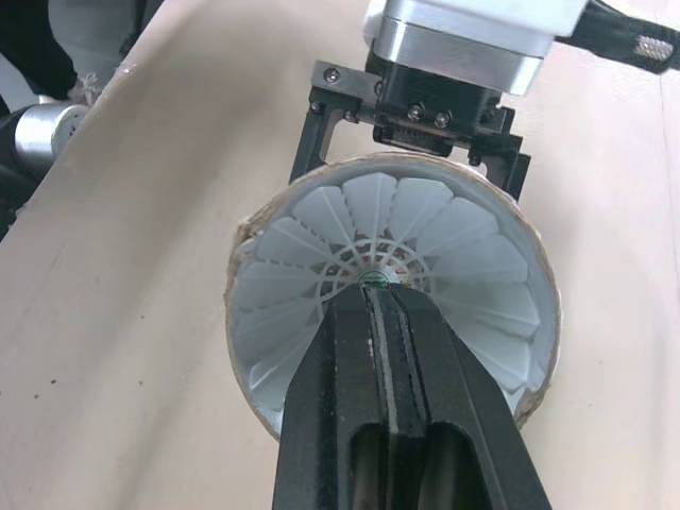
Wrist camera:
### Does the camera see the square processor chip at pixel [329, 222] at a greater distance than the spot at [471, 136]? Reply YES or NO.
No square processor chip in this image.

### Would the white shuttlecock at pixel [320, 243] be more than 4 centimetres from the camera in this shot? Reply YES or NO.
YES.

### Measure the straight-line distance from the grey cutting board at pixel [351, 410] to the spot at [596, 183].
Grey cutting board not visible.

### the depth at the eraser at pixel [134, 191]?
Not in frame.

